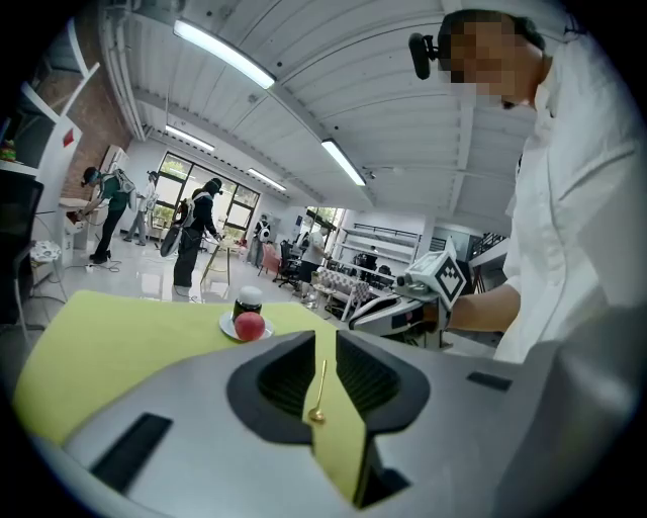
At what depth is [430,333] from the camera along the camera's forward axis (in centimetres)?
18.4

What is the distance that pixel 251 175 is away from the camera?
3.948 m

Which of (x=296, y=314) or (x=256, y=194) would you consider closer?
(x=296, y=314)

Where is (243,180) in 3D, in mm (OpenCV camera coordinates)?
(-2341, -2212, 3922)

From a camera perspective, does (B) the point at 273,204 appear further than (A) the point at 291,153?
Yes

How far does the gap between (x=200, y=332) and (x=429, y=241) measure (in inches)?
134.31

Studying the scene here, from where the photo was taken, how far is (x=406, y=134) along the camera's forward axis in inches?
56.27

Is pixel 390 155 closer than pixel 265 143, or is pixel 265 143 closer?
pixel 390 155

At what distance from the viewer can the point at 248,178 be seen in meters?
3.999

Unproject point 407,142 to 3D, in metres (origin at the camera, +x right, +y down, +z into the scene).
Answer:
(1.082, -1.460, 1.544)

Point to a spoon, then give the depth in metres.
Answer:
[319,390], 0.249 metres

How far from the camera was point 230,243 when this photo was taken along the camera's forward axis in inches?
90.10

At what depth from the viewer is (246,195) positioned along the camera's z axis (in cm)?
429.9

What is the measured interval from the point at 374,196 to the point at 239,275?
3559 mm

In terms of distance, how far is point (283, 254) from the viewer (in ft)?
10.834

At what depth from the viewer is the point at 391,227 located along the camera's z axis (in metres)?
3.619

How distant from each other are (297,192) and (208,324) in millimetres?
4336

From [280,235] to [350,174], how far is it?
115.60 inches
